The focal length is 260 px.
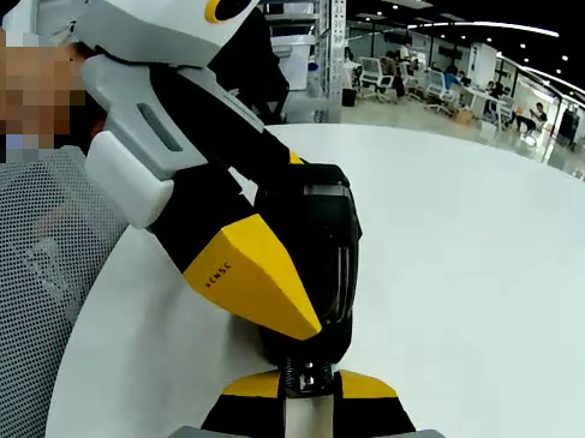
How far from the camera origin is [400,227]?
21.4 centimetres

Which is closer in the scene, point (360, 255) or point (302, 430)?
point (302, 430)

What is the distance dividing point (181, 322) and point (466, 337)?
0.622ft

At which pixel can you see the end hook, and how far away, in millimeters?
(308, 378), 104 millimeters

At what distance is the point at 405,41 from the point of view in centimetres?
370.2

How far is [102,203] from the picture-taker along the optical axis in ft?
0.729

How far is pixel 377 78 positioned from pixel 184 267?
14.513 ft

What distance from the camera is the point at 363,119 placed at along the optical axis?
9.504 ft

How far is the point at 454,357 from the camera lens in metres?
0.116

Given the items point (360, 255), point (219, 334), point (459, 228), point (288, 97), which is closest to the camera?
point (219, 334)

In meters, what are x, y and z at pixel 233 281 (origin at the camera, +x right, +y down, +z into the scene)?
(-0.018, 0.019, 0.076)

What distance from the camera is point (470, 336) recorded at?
4.92 inches

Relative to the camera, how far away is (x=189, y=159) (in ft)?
0.260

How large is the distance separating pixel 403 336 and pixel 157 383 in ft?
0.500

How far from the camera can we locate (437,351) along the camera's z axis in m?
0.121

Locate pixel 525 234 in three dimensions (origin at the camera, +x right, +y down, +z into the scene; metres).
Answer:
(0.270, 0.009, 0.204)

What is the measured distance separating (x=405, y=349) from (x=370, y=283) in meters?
0.054
